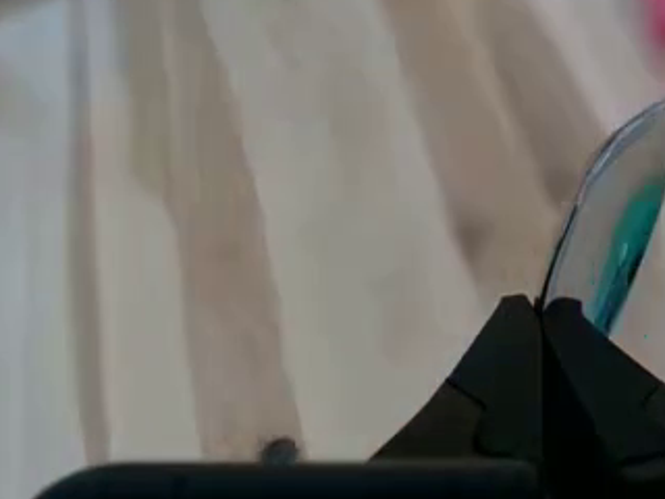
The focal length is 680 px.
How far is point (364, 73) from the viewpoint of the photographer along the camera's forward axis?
0.346 metres

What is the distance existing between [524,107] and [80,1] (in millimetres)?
299

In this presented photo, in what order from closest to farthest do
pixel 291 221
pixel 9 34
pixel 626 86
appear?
pixel 626 86 → pixel 291 221 → pixel 9 34

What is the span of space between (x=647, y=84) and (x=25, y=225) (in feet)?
1.087

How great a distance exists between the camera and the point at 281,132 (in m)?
0.354

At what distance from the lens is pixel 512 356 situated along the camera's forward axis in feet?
0.259

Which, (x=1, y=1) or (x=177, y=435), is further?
(x=1, y=1)

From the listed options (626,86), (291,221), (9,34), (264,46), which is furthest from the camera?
(9,34)

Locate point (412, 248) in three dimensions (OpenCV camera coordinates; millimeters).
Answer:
(37, -1, 303)

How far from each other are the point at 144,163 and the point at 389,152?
0.139 m

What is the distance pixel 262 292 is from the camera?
0.327 metres

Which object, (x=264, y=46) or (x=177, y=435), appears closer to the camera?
(x=177, y=435)

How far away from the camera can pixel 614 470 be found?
2.27 inches

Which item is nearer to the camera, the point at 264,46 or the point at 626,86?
the point at 626,86

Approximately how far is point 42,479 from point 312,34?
25.1cm

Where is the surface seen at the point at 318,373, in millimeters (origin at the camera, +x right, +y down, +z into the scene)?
(-4, 53, 302)

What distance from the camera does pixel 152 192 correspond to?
0.374m

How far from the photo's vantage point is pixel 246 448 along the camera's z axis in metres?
0.304

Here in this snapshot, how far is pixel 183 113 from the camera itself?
15.14 inches

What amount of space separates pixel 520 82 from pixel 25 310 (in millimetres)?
274

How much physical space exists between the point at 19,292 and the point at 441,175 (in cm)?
22.8

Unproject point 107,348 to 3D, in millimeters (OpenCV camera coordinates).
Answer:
(-104, 46, 351)

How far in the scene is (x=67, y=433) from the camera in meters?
0.343
